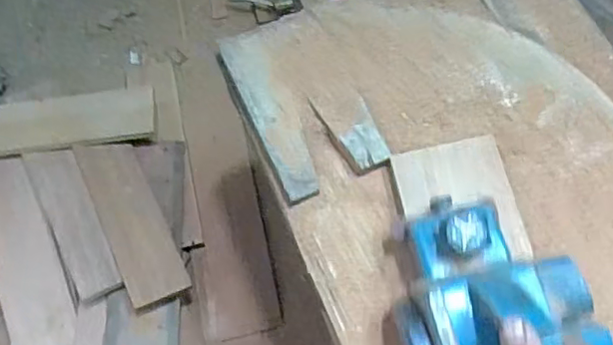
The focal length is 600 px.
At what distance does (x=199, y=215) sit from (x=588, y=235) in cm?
76.5

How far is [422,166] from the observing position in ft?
1.94

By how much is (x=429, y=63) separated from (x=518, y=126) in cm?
11.8

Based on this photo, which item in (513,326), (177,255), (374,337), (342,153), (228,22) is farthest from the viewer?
(228,22)

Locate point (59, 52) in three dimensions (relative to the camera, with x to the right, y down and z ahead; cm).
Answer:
(-56.2, -27.3, 135.4)

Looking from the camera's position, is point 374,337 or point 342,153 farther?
point 342,153

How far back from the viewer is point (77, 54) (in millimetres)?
1349

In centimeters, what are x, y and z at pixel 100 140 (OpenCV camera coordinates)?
(-40.2, -6.3, 116.3)

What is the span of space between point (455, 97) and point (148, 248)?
658mm

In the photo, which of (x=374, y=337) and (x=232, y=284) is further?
(x=232, y=284)

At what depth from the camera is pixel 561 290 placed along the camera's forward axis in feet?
1.51

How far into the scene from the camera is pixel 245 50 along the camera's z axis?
0.65m

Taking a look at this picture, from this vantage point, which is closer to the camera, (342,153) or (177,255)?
(342,153)

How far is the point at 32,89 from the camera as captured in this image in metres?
1.33

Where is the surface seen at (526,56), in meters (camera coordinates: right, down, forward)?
(0.244, -0.129, 0.661)

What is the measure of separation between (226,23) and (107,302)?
2.159ft

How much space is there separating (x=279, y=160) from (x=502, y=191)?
0.729ft

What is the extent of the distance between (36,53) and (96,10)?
0.545 feet

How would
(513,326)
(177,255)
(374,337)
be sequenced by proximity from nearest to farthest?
(513,326) < (374,337) < (177,255)

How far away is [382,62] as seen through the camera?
66.0 cm

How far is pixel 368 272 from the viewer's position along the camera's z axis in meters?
0.59

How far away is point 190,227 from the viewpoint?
3.801ft

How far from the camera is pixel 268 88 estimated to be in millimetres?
632
